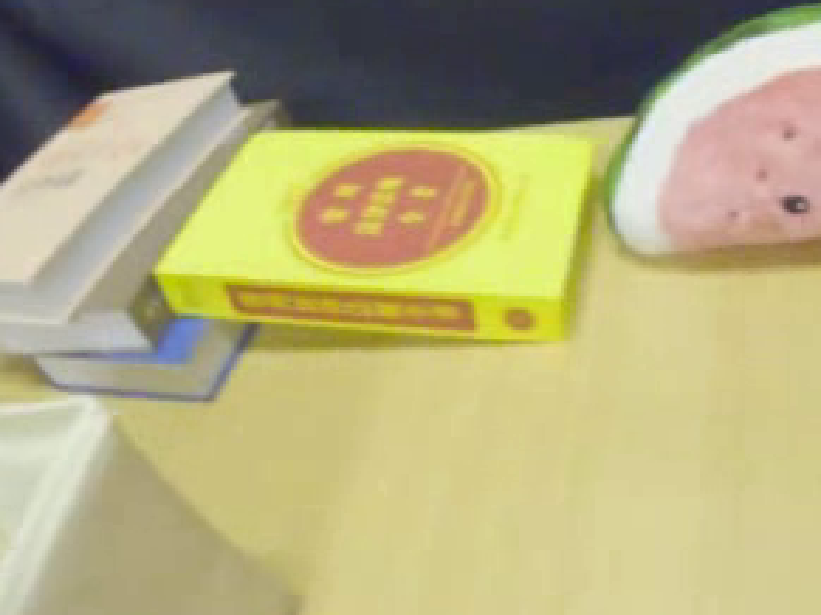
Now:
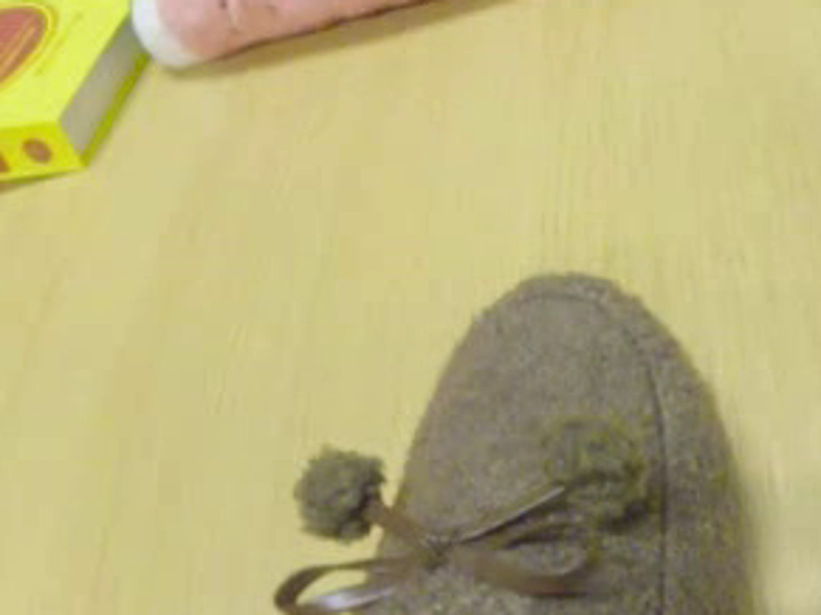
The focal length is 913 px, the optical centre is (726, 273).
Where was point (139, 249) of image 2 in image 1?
[685, 438]
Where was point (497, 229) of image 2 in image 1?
out of view
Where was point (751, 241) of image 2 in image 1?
out of view
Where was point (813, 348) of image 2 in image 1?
out of view
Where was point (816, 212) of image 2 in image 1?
out of view
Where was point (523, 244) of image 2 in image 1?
out of view
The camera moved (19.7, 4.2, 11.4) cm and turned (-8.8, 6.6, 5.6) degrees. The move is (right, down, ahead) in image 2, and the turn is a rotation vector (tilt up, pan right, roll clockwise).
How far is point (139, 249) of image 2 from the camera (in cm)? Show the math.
Same point in image 1: (685, 438)
Lens distortion: too large to triangulate
Depth ~ 34.9 cm
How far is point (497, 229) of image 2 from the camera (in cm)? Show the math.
Same point in image 1: out of view, so can't triangulate
Depth ~ 32.1 cm
